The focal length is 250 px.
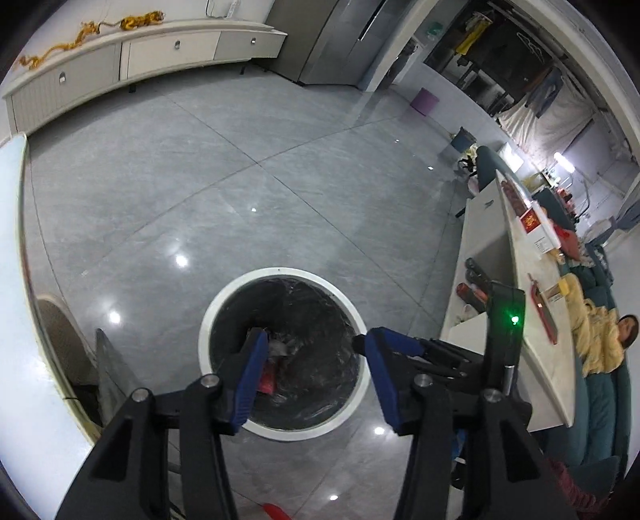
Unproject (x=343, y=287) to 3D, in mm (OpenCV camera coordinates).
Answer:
(79, 53, 724)

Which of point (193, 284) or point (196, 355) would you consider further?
point (193, 284)

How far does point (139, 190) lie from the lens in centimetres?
59.5

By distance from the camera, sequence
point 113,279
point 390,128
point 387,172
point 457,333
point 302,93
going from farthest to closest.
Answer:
point 390,128 → point 302,93 → point 387,172 → point 457,333 → point 113,279

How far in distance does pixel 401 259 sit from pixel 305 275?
629mm

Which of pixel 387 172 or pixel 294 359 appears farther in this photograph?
pixel 387 172

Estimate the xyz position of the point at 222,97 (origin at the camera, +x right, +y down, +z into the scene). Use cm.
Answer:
(-50.6, -92.4, 101.2)

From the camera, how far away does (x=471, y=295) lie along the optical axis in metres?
0.699

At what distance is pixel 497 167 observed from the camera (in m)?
1.412

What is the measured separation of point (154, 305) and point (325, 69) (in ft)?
6.347

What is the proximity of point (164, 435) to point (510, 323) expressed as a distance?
203mm

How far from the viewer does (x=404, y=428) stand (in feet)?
0.212

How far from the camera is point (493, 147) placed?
2.587m

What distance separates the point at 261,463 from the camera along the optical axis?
1.342 ft

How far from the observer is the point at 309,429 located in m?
0.266

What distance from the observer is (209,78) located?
1.080 metres

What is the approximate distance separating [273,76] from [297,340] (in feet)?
6.026

